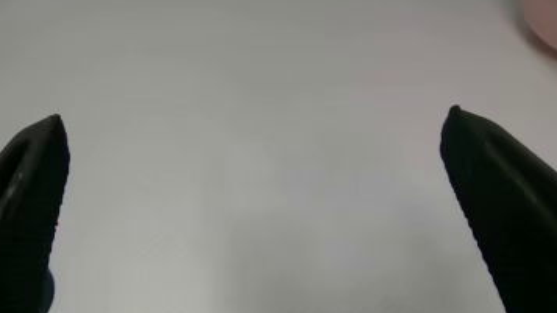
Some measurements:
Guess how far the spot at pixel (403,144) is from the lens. 353 mm.
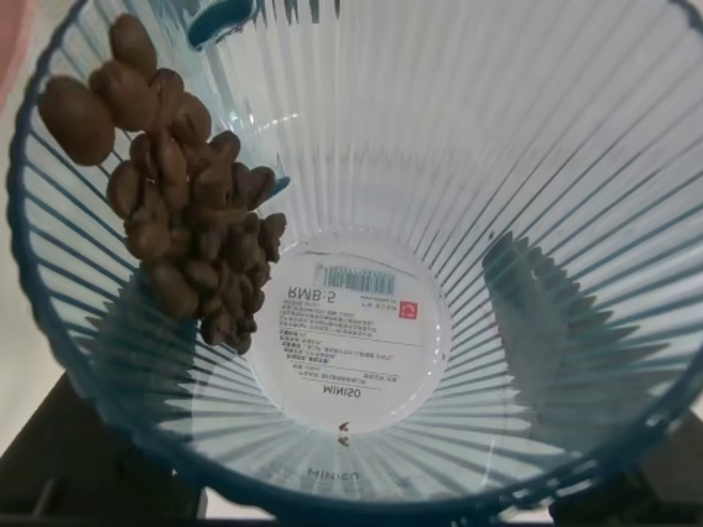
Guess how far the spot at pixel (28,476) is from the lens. 62 mm.
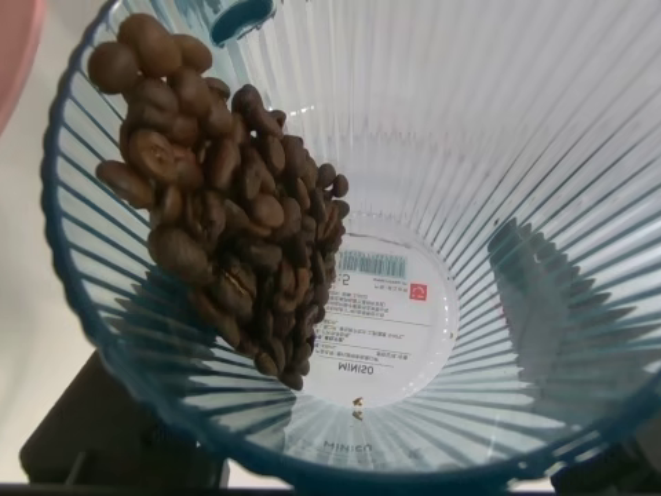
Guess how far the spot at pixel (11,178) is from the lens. 190 mm.
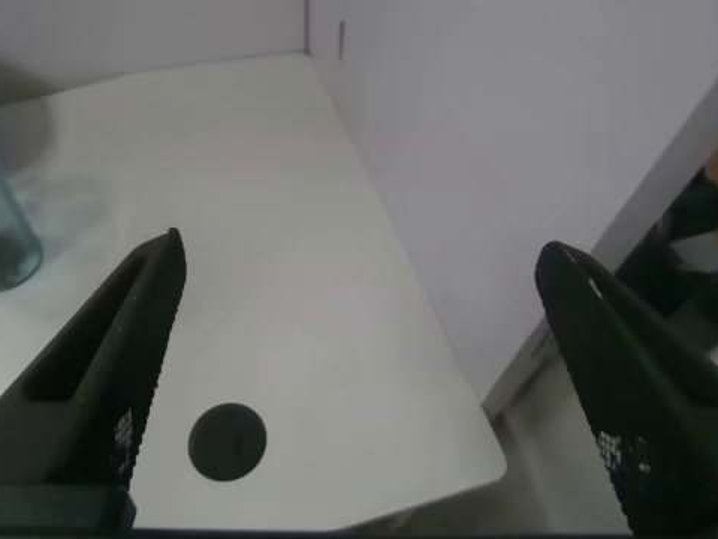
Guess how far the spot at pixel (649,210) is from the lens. 249 mm.
